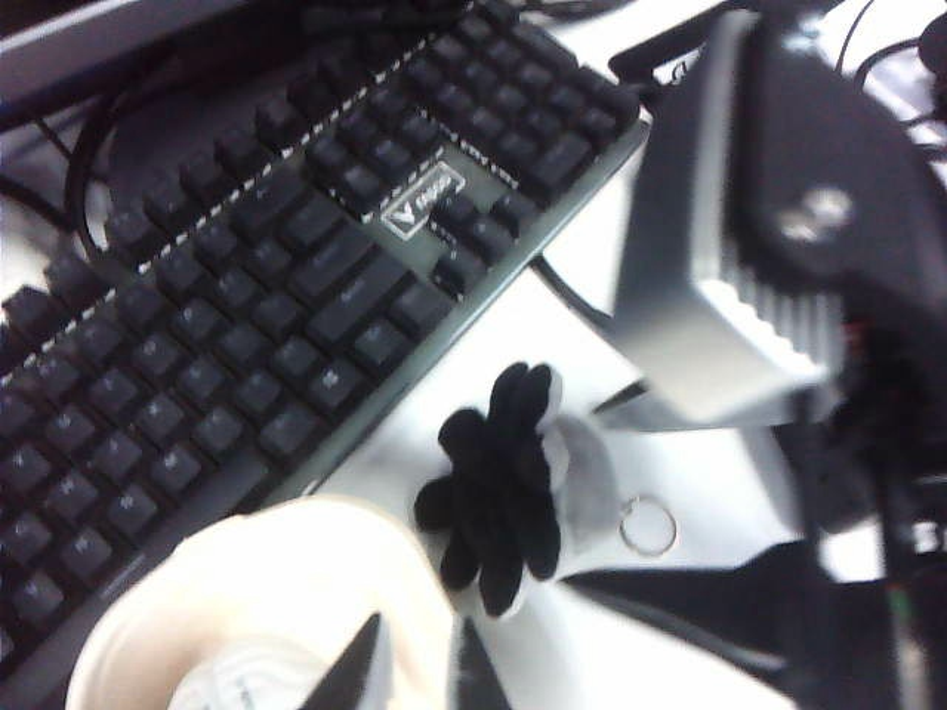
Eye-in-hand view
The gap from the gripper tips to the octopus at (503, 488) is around 6 in.
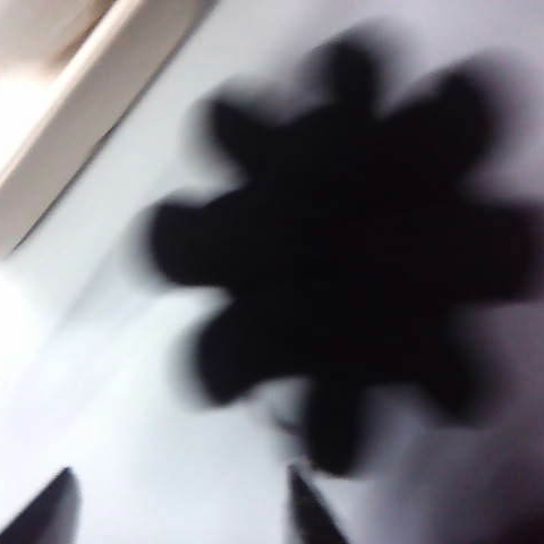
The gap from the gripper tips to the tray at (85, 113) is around 4 in.
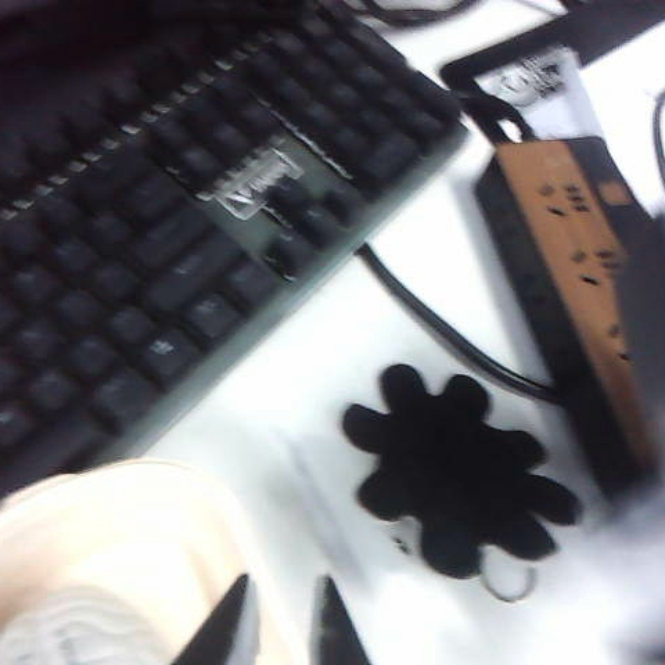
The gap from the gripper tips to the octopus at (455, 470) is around 6 in.
